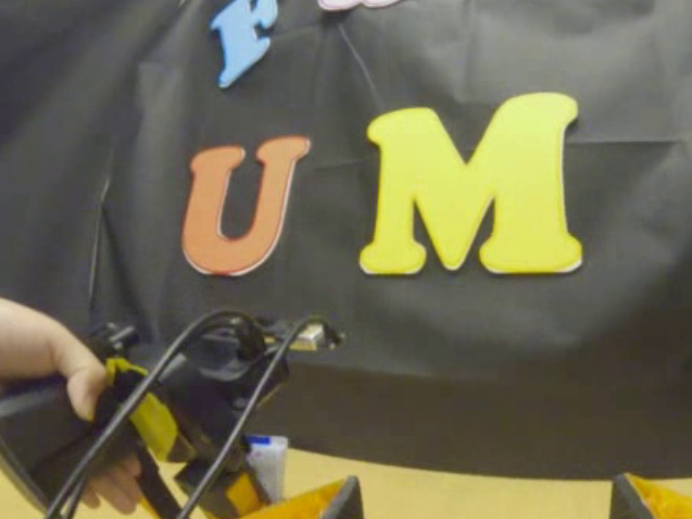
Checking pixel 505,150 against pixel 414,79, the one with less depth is pixel 505,150.
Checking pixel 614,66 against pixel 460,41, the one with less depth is pixel 614,66.
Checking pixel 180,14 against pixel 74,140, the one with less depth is pixel 74,140.
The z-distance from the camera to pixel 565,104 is 28 inches.
